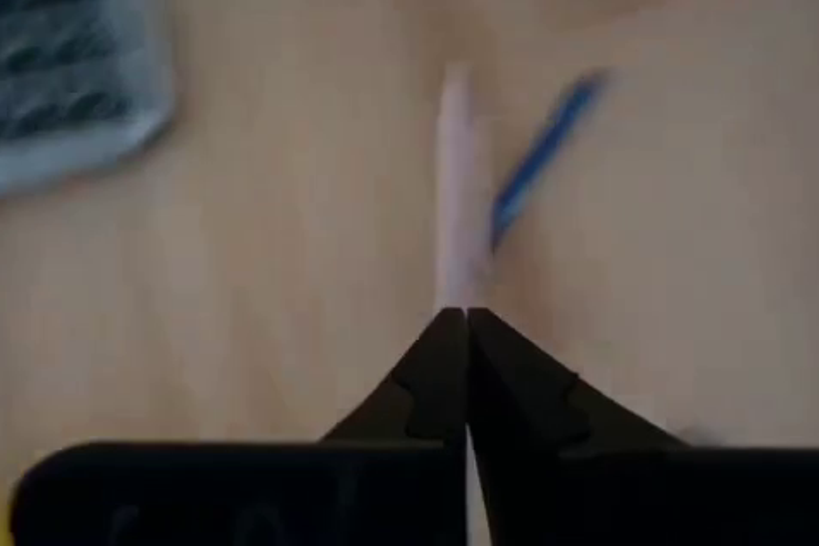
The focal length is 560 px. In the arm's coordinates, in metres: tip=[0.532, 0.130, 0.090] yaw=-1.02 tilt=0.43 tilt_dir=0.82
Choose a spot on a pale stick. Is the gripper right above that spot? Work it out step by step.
Pale stick: pixel (455, 279)
Where the gripper would land: (482, 311)
Offset right in the picture ≈ -0.009 m
Offset up in the picture ≈ 0.012 m
Picture right, in the arm's axes = (cos(yaw), sin(yaw)) = (cos(-1.02), sin(-1.02)) = (0.523, -0.852)
Picture up, in the arm's axes = (-sin(yaw), cos(yaw)) = (0.852, 0.523)
Move = offset right × picture right + offset up × picture up = -0.009 × (0.523, -0.852) + 0.012 × (0.852, 0.523) = (0.006, 0.014) m
Target = tip + move = (0.532, 0.130) + (0.006, 0.014) = (0.538, 0.144) m
Length of the move = √(0.006² + 0.014²) = 0.015 m
Lined up (within 0.02 m)? 0.015 < 0.02, so yes
